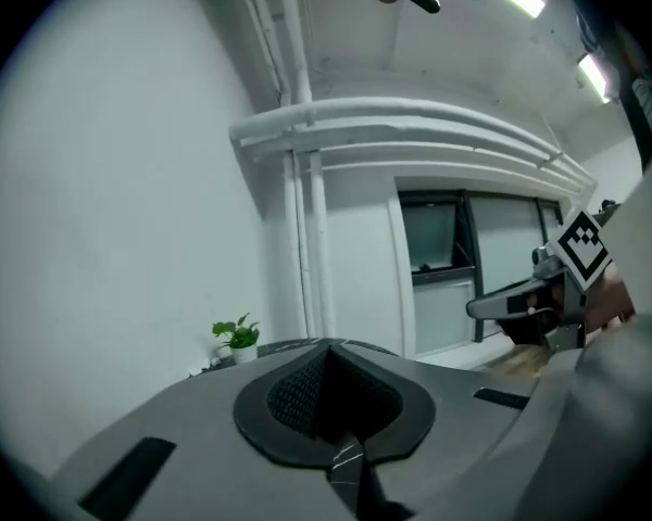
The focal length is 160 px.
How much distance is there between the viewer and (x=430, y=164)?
3.947 ft

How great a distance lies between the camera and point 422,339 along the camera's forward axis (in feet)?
4.561

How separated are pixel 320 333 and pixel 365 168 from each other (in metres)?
1.313

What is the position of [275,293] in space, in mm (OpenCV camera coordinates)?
(-388, 255, 1216)

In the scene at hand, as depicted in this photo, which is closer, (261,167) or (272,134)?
(272,134)

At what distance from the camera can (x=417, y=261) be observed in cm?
154.5

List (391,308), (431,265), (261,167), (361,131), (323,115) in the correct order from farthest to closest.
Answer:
(431,265), (261,167), (391,308), (361,131), (323,115)

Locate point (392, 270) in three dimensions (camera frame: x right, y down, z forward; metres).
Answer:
(0.498, 0.075, 1.176)

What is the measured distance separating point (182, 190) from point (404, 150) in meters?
1.531

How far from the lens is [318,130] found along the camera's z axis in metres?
0.929

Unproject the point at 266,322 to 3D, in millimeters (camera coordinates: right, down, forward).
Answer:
(-437, 462, 1126)

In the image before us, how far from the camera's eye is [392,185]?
1.219 meters

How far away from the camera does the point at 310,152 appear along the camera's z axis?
42.72 inches

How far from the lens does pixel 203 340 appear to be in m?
0.545

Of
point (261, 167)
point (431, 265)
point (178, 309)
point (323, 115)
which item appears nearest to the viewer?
point (178, 309)

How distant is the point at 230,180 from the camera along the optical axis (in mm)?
862

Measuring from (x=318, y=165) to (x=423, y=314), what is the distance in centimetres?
157.5

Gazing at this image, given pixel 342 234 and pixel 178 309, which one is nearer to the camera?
pixel 178 309

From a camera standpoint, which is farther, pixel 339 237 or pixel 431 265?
pixel 431 265

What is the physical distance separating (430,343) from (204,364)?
1829 millimetres

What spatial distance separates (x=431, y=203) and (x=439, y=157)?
1.473ft

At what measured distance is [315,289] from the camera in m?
1.030

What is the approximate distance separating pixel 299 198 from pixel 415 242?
1196 mm
